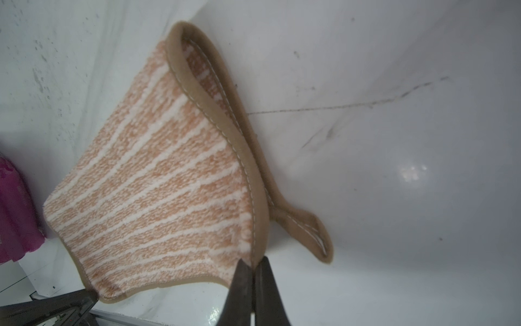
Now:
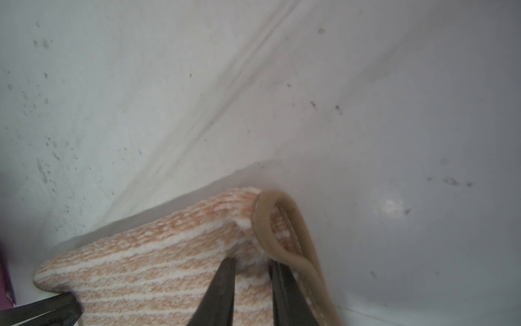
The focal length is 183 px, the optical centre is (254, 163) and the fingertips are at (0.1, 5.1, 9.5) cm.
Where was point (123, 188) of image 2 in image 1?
[93, 65]
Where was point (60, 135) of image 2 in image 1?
[42, 32]
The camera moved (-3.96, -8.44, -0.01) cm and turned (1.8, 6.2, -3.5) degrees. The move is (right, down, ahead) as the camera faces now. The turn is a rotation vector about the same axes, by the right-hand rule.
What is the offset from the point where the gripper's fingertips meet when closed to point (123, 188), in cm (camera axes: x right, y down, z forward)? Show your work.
Match in image 1: (93, 65)
Lens distortion: small
With the camera's turn undone = (93, 65) rotated by (-1.8, -6.2, 3.5) degrees = (65, 51)
Parallax in y = 51 − 188 = -137 px
Pixels from centre = 51 − 163 = -112 px
Depth = (focal length × move down − pixels from centre × move ahead) / parallax = (183 × (-8.44) − (-112) × (-0.01)) / (-137) = (-1544.52 − 1.12) / (-137) = -1545.64 / (-137) = 11.3 cm
Right of the camera = (x − centre x) × depth / focal length = (123 − 254) × 11.3 / 183 = -8.1 cm
Down from the camera = (y − centre y) × depth / focal length = (188 − 163) × 11.3 / 183 = 1.5 cm
Offset = (right, down, depth) − fingertips = (-8.1, 1.5, 11.3) − (0.1, 5.1, 9.5) = (-8.2, -3.6, 1.8) cm
Between the fingers? no
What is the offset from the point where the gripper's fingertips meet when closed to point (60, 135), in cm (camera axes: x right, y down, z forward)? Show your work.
Match in image 1: (42, 32)
Lens distortion: small
With the camera's turn undone = (42, 32) rotated by (-1.8, -6.2, 3.5) degrees = (5, 8)
Parallax in y = 8 − 135 = -127 px
Pixels from centre = 8 − 163 = -155 px
Depth = (focal length × move down − pixels from centre × move ahead) / parallax = (183 × (-8.44) − (-155) × (-0.01)) / (-127) = (-1544.52 − 1.55) / (-127) = -1546.07 / (-127) = 12.2 cm
Right of the camera ≈ -13.0 cm
Down from the camera ≈ -1.7 cm
Offset = (right, down, depth) − fingertips = (-13.0, -1.7, 12.2) − (0.1, 5.1, 9.5) = (-13.1, -6.8, 2.7) cm
Between the fingers? no
